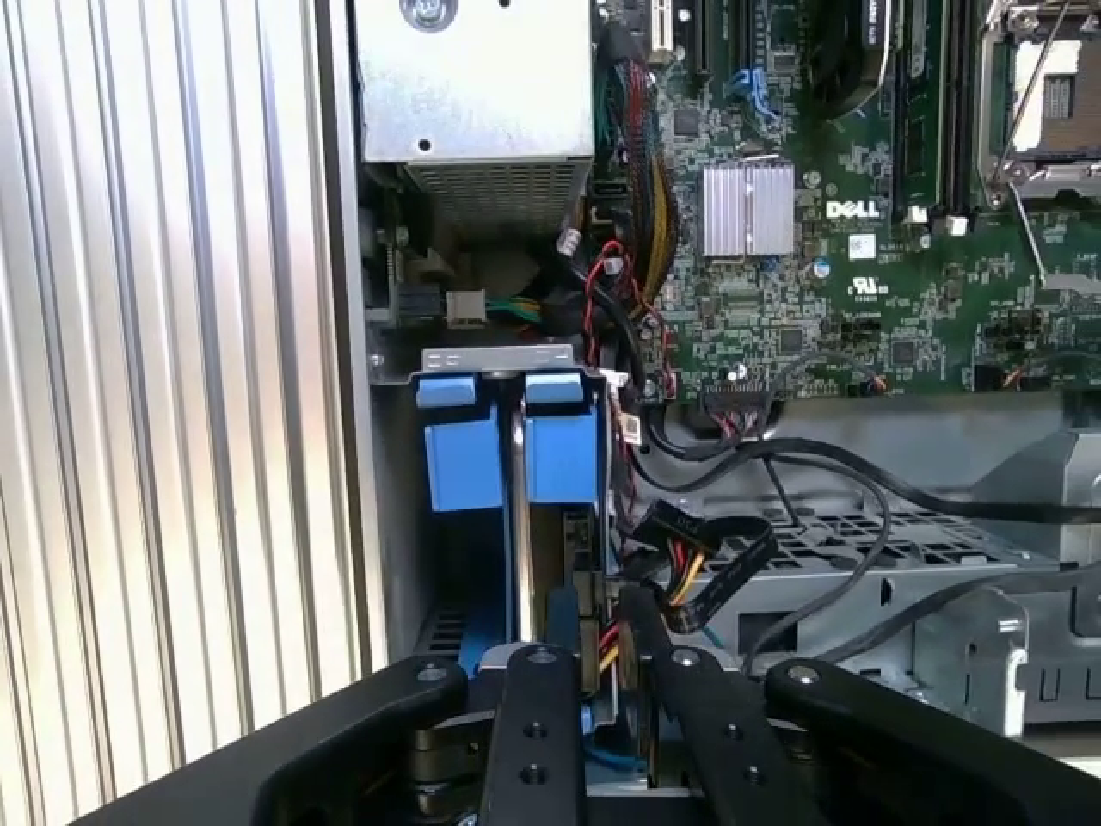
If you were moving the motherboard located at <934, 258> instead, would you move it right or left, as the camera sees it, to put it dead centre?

left

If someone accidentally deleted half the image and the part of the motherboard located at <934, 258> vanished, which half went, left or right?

right

